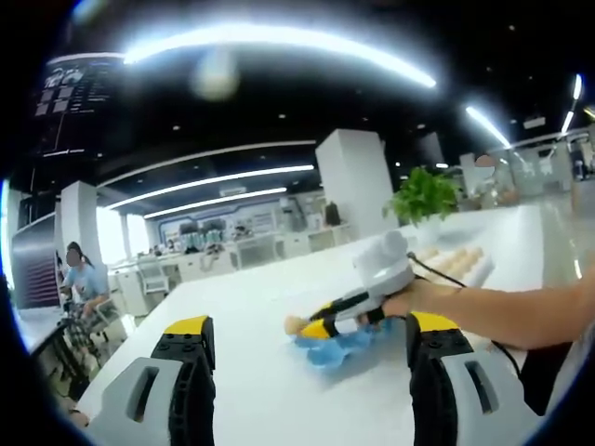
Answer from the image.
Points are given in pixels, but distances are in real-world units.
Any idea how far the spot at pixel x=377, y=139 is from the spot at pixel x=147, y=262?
In the real scene, the spot at pixel x=377, y=139 and the spot at pixel x=147, y=262 are separated by 469.7 cm, point to point.
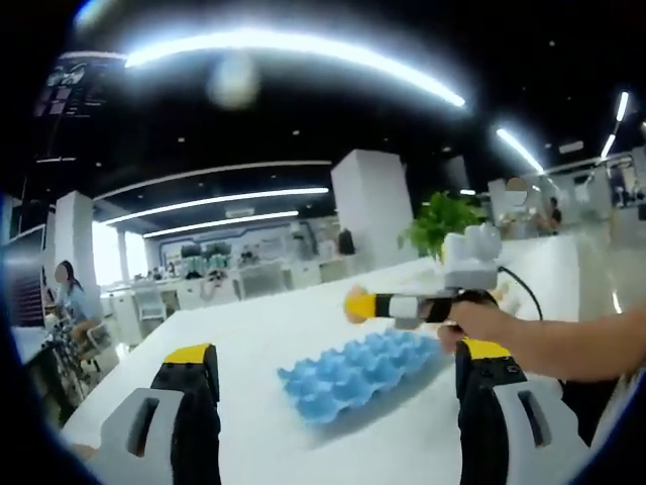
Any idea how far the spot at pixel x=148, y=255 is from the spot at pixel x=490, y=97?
In the real scene, the spot at pixel x=148, y=255 and the spot at pixel x=490, y=97 are separated by 817.6 cm, point to point.
